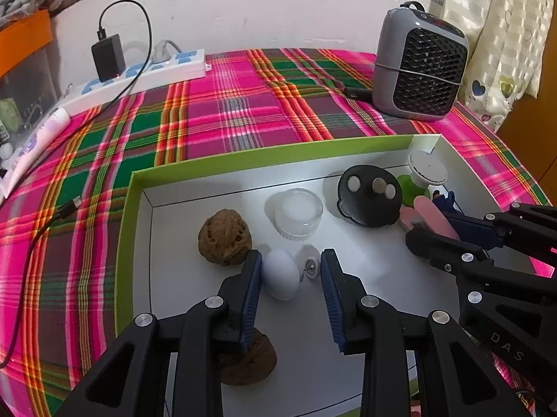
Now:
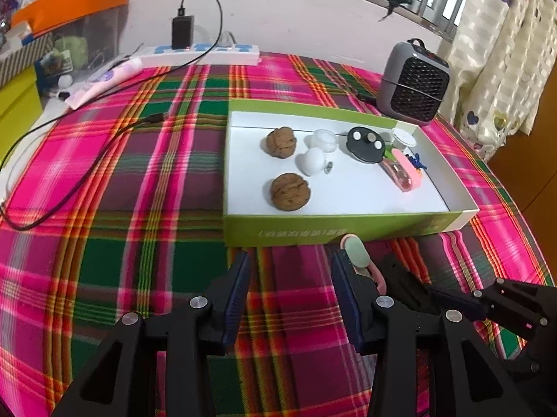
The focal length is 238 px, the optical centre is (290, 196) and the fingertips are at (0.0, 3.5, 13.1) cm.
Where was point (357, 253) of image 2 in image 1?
out of view
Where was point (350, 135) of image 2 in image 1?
[343, 184]
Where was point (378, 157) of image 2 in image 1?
[392, 214]
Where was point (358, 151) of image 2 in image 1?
[359, 213]
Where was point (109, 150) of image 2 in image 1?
[32, 267]
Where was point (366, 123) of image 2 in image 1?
[365, 151]
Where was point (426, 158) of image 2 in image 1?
[456, 182]
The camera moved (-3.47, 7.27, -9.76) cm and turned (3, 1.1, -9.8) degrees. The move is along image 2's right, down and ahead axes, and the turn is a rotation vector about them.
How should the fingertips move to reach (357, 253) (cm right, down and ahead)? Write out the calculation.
In image 1: out of view, so can't triangulate
Depth ~ 14.8 cm
Right of the camera ~ 4.4 cm
Down from the camera ~ 3.7 cm
Offset = (right, down, depth) - fingertips = (4.4, 3.7, 14.8) - (0.0, 3.5, 13.1) = (4.4, 0.2, 1.7) cm
Between the fingers? no
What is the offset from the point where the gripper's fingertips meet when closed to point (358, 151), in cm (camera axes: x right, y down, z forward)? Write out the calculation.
In image 1: (359, 213)
Lens distortion: small
With the camera's turn undone = (359, 213) rotated by (-3, -1.1, 9.8) degrees = (350, 237)
Disparity in y = 237 - 151 = 86 px
Pixels from centre = 237 - 196 = 41 px
Depth = (focal length * move down - pixels from centre * move ahead) / disparity = (238 * 7.27 - 41 * (-9.76)) / 86 = (1730.26 - (-400.16)) / 86 = 2130.42 / 86 = 24.8 cm
Right of the camera ~ 7.4 cm
Down from the camera ~ -4.9 cm
Offset = (right, down, depth) - fingertips = (7.4, -4.9, 24.8) - (0.0, 3.5, 13.1) = (7.4, -8.4, 11.7) cm
Between the fingers? no
